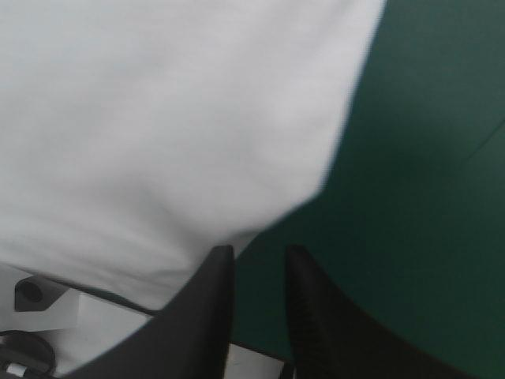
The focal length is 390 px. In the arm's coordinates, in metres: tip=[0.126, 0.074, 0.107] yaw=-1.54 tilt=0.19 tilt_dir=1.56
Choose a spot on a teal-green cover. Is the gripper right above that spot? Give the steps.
Teal-green cover: at (404, 227)
Spot straight below the gripper: (272, 222)
Gap right in the picture ≈ 0.049 m
Gap up in the picture ≈ 0.003 m
Picture right, in the arm's axes = (cos(yaw), sin(yaw)) = (cos(-1.54), sin(-1.54)) = (0.031, -1.000)
Picture up, in the arm's axes = (-sin(yaw), cos(yaw)) = (1.000, 0.031)
Move = gap right × picture right + gap up × picture up = 0.049 × (0.031, -1.000) + 0.003 × (1.000, 0.031) = (0.005, -0.049) m
New position = tip + move = (0.126, 0.074) + (0.005, -0.049) = (0.131, 0.025) m
Length of the move = √(0.005² + (-0.049)²) = 0.049 m
Lined up (within 0.02 m)? 0.049 ≥ 0.02, so no
